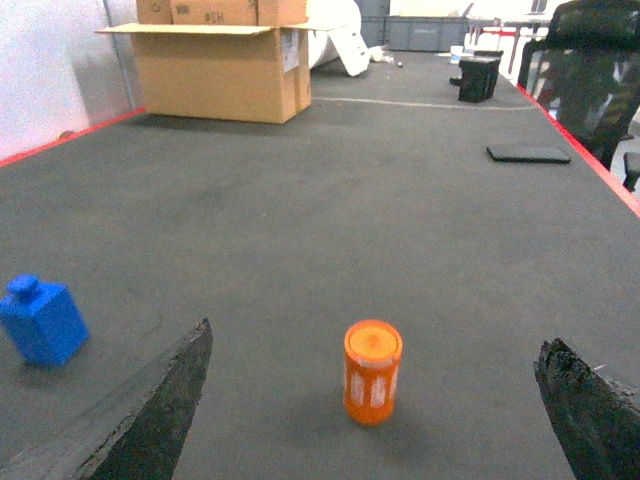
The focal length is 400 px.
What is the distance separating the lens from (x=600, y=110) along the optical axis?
1.598 m

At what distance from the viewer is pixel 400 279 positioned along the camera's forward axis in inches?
20.66

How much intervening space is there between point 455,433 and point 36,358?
0.404m

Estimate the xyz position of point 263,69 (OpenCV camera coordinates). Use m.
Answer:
(-0.174, -0.487, 1.081)

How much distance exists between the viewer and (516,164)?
89.4 centimetres

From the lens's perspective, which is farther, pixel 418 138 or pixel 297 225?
pixel 418 138

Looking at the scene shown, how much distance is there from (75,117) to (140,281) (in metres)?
0.851

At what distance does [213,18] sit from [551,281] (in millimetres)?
1053

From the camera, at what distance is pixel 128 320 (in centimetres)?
45.6

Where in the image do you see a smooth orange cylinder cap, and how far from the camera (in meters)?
(372, 372), 0.305 meters

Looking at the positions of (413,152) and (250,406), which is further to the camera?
(413,152)

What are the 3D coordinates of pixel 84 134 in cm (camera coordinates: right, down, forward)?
(-66.5, -31.5, 109.1)

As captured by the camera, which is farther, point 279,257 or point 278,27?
point 278,27

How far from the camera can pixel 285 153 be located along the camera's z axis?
947 mm

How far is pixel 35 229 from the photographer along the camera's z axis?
64.3 cm

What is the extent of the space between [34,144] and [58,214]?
0.470 metres

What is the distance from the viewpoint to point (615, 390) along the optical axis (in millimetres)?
77

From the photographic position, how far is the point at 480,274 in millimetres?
536
